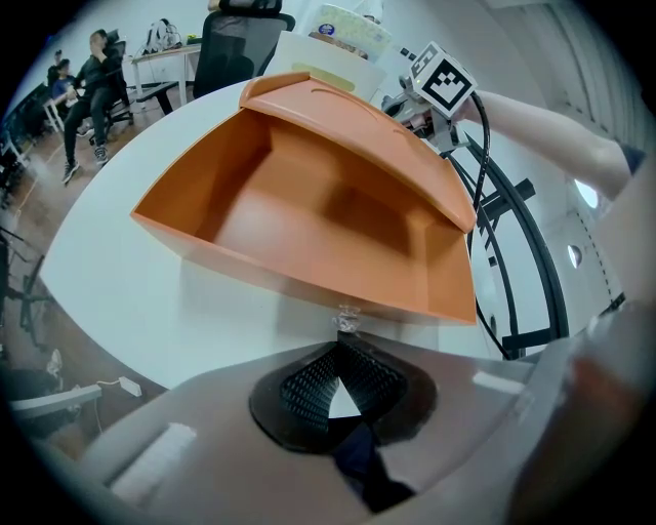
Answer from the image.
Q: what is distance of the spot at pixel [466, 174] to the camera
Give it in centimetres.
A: 102.0 centimeters
